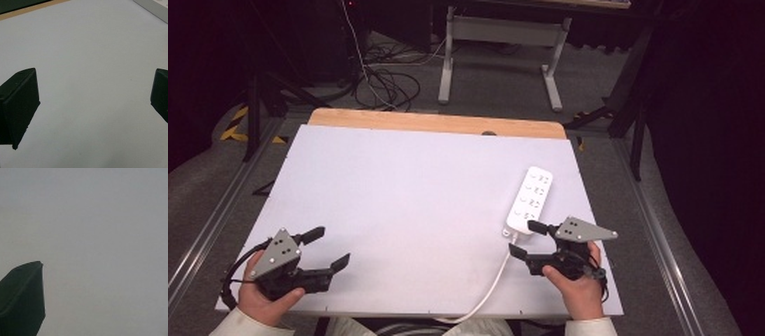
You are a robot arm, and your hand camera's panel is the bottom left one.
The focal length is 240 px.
Range to point (141, 195)? Roughly is fine.
36 cm
Range to point (128, 205)? Roughly is fine.
35 cm
Range to point (67, 207)? Roughly is fine.
37 cm
Range to point (120, 323)? Roughly is fine.
21 cm
Range to point (105, 296)? Roughly is fine.
23 cm
Range to point (19, 331)? Roughly is fine.
7 cm
